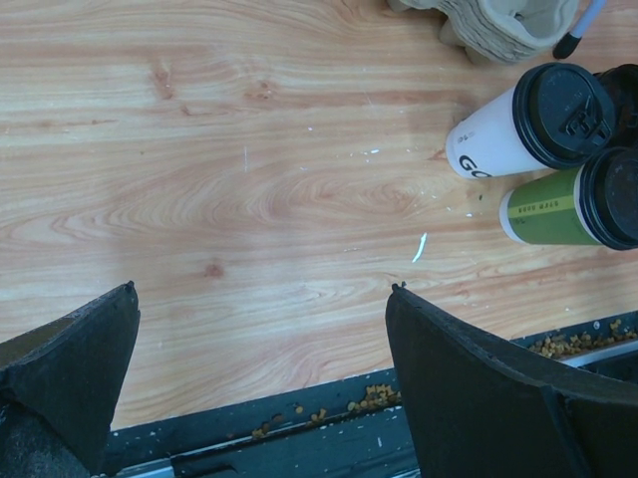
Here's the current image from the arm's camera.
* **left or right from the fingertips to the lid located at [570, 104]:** Right
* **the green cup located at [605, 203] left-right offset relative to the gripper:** Right 27.9 centimetres
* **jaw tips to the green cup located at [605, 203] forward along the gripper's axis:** 16.5 centimetres
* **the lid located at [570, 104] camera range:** 34.9 centimetres
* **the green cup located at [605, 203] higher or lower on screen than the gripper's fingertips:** Higher
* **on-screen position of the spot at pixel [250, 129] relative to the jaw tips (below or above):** Above
